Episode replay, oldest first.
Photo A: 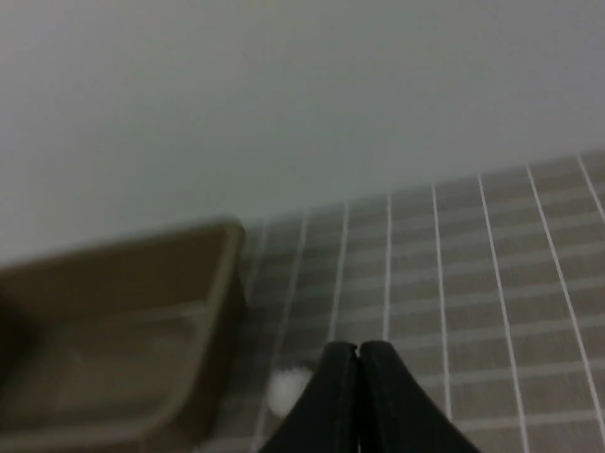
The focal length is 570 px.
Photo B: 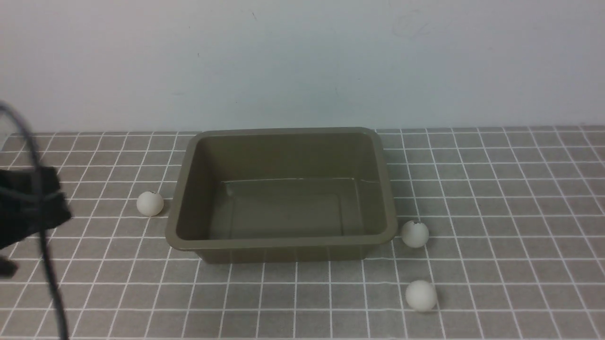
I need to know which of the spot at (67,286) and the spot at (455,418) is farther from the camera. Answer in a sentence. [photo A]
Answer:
Between the spot at (67,286) and the spot at (455,418), the greater distance from the camera belongs to the spot at (67,286).
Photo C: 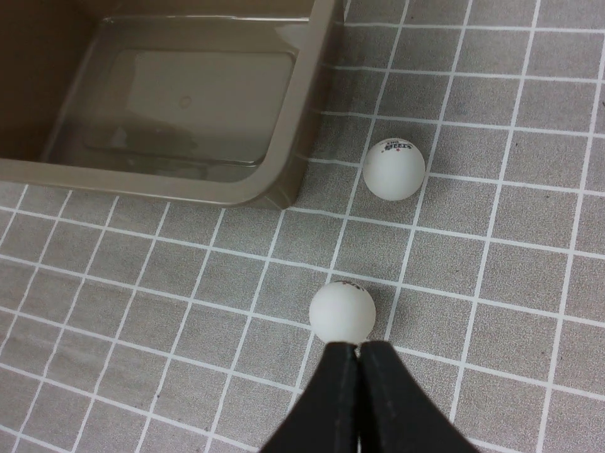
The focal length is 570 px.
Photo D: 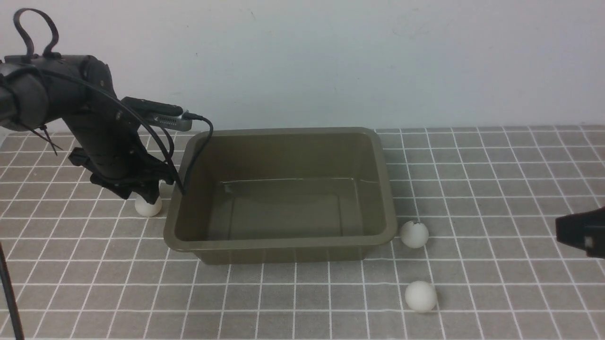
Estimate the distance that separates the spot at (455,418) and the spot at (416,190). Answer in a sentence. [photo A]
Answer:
A string stretched from the spot at (455,418) to the spot at (416,190) would measure 0.303 m.
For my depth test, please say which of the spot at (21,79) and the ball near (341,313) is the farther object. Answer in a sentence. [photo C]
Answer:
Comparing how far the spot at (21,79) and the ball near (341,313) are from the camera, the farther is the spot at (21,79).
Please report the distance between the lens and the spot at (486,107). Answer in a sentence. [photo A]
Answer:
The depth of the spot at (486,107) is 0.573 m.
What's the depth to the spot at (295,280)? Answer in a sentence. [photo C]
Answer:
Seen from the camera, the spot at (295,280) lies at a depth of 0.392 m.
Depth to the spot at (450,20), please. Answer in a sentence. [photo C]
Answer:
Looking through the camera, the spot at (450,20) is about 0.427 m away.
